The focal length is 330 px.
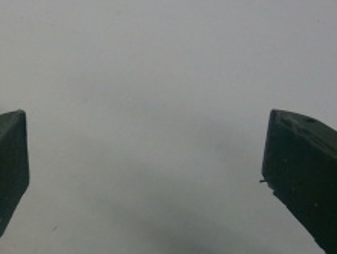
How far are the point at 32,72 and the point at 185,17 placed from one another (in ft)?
0.31

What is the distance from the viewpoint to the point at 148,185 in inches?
5.76

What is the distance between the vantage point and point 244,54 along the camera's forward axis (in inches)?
7.10

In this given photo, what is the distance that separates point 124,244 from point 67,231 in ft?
0.08

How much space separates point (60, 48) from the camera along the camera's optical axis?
0.19 meters

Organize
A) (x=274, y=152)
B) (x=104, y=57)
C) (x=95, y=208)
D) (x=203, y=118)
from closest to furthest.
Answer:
(x=274, y=152)
(x=95, y=208)
(x=203, y=118)
(x=104, y=57)

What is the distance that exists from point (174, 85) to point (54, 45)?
0.08 metres

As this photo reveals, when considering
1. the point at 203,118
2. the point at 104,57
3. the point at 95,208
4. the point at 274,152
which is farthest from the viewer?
the point at 104,57

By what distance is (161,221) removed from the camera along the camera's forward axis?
139mm

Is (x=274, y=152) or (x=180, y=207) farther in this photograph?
(x=180, y=207)

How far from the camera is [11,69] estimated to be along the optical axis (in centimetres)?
18.0

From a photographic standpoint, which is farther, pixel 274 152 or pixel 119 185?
pixel 119 185

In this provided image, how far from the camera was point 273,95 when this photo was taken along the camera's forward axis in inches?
6.60

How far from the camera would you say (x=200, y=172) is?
0.490 feet

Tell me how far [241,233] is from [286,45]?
0.331 ft

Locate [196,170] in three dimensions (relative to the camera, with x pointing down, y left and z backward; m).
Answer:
(0.019, -0.011, -0.149)

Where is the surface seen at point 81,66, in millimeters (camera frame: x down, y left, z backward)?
(-34, 49, -179)

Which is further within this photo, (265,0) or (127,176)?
(265,0)

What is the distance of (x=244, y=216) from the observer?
0.460 ft

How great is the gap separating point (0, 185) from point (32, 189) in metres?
0.08

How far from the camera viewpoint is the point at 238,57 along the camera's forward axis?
0.588ft

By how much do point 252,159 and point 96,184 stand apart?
0.07 metres

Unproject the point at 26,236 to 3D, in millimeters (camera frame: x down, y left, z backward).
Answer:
(47, 60, -136)
